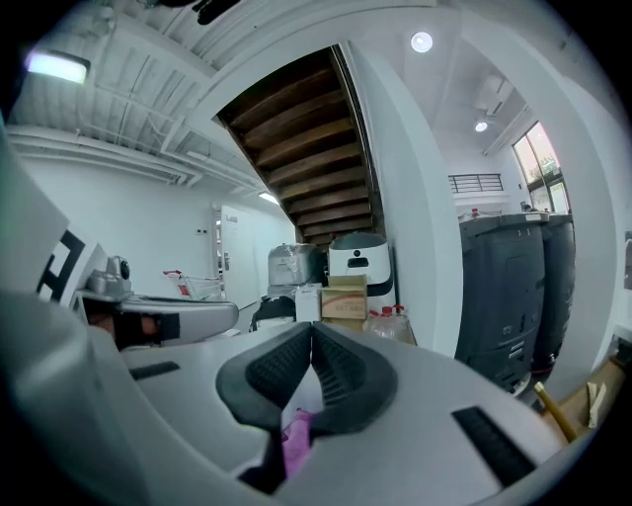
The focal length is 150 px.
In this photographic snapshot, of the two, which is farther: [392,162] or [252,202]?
[252,202]

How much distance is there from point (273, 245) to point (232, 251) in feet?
4.429

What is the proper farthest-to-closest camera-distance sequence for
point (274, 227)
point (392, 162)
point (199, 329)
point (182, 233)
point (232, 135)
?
point (274, 227) > point (182, 233) > point (232, 135) > point (392, 162) > point (199, 329)

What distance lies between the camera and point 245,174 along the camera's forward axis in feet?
6.980

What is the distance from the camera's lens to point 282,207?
211.2cm

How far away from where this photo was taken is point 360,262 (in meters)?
1.141

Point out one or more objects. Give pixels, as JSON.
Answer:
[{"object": "towel", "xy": [296, 435]}]

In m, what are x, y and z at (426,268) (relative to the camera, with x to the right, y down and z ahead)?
(0.429, 0.073, 0.491)

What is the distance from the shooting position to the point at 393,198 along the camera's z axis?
105.4 cm

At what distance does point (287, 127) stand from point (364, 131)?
86.1 cm

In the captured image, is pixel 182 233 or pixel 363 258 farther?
pixel 182 233

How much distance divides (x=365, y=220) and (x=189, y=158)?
103.03 inches

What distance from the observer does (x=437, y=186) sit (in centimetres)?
38.0

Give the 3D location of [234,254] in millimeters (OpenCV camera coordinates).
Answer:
(-1518, 96, 2637)

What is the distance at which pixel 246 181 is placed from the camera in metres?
2.351

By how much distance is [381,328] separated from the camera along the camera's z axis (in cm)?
77.7

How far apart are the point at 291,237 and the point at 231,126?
12.062ft

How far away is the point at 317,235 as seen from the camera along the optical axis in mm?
2585
